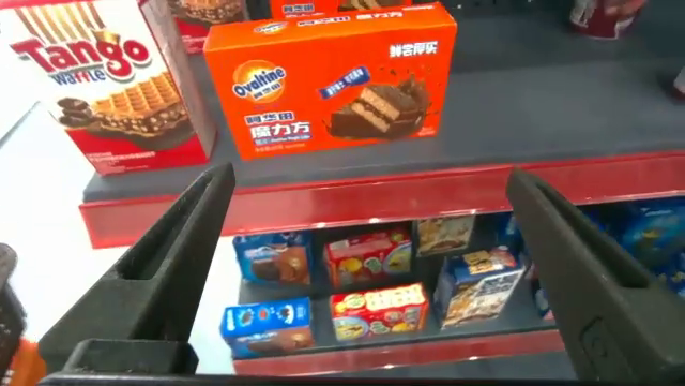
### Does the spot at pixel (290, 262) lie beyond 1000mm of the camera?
No

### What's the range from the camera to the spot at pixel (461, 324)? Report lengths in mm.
Somewhere near 532mm.

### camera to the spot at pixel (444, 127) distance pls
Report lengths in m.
It's about 0.286m away.

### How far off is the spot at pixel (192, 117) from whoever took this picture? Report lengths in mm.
Around 238mm.

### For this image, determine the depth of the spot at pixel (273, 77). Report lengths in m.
Approximately 0.235m.

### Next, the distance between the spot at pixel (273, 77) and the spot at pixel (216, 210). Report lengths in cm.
It comes to 14.9cm.

